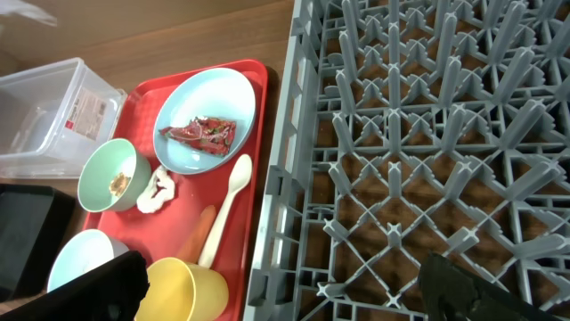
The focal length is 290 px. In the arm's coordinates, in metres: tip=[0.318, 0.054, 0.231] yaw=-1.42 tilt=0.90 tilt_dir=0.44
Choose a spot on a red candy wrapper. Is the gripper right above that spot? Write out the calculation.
Red candy wrapper: pixel (208, 134)
Spot straight below the gripper: (358, 281)
Error right in the image ≈ -0.195 m
Error up in the image ≈ 0.200 m
Image right, in the arm's axes = (cos(yaw), sin(yaw)) = (cos(-1.42), sin(-1.42)) = (0.150, -0.989)
Image up, in the arm's axes = (-sin(yaw), cos(yaw)) = (0.989, 0.150)
Move = error right × image right + error up × image up = -0.195 × (0.150, -0.989) + 0.200 × (0.989, 0.150) = (0.169, 0.223) m
Goal = tip + move = (0.318, 0.054) + (0.169, 0.223) = (0.487, 0.277) m
Length of the move = √(0.169² + 0.223²) = 0.280 m
Lined up (within 0.02 m)? 0.280 ≥ 0.02, so no
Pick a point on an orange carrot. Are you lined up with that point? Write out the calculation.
Orange carrot: pixel (191, 250)
Spot straight below the gripper: (358, 281)
Error right in the image ≈ -0.202 m
Error up in the image ≈ 0.036 m
Image right, in the arm's axes = (cos(yaw), sin(yaw)) = (cos(-1.42), sin(-1.42)) = (0.150, -0.989)
Image up, in the arm's axes = (-sin(yaw), cos(yaw)) = (0.989, 0.150)
Move = error right × image right + error up × image up = -0.202 × (0.150, -0.989) + 0.036 × (0.989, 0.150) = (0.005, 0.205) m
Goal = tip + move = (0.318, 0.054) + (0.005, 0.205) = (0.323, 0.259) m
Length of the move = √(0.005² + 0.205²) = 0.205 m
Lined up (within 0.02 m)? 0.205 ≥ 0.02, so no
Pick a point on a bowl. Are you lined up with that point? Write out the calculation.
Bowl: pixel (215, 94)
Spot straight below the gripper: (358, 281)
Error right in the image ≈ -0.201 m
Error up in the image ≈ 0.280 m
Image right, in the arm's axes = (cos(yaw), sin(yaw)) = (cos(-1.42), sin(-1.42)) = (0.150, -0.989)
Image up, in the arm's axes = (-sin(yaw), cos(yaw)) = (0.989, 0.150)
Move = error right × image right + error up × image up = -0.201 × (0.150, -0.989) + 0.280 × (0.989, 0.150) = (0.247, 0.241) m
Goal = tip + move = (0.318, 0.054) + (0.247, 0.241) = (0.565, 0.295) m
Length of the move = √(0.247² + 0.241²) = 0.345 m
Lined up (within 0.02 m)? 0.345 ≥ 0.02, so no
